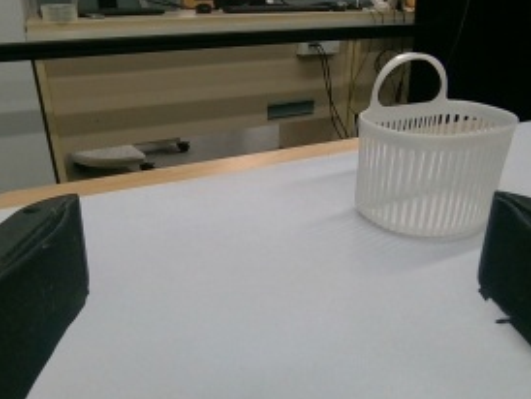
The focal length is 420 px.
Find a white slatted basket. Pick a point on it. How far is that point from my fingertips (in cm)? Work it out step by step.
Where the fingertips would meet: at (272, 212), depth ~ 11.4 cm
White slatted basket: at (431, 169), depth ~ 32.5 cm
Ahead = object depth - fingertip depth = 32.5 - 11.4 = 21.1 cm
Right of the fingertips ~ 14.1 cm
Down from the fingertips ~ -1.9 cm
Distance = sqrt(ahead**2 + right**2 + down**2) = sqrt(21.1**2 + 14.1**2 + (-1.9)**2) = 25.4 cm
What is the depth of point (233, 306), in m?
0.28
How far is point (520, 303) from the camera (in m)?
0.08
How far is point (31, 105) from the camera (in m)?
1.30
